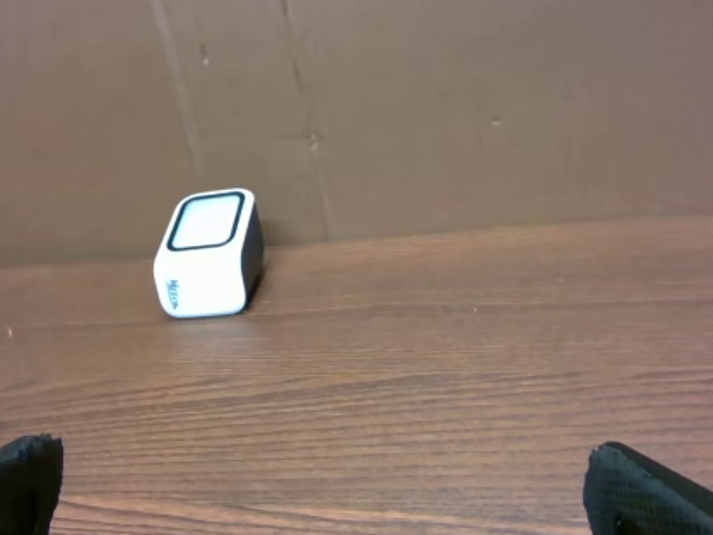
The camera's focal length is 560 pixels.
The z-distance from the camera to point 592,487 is 9.6cm.
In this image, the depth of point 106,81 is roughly 62.0cm.
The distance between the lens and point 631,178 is 57.5cm.
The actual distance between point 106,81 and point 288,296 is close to 33.7cm.
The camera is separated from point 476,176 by 60.1cm.
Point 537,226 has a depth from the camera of 60.2cm.
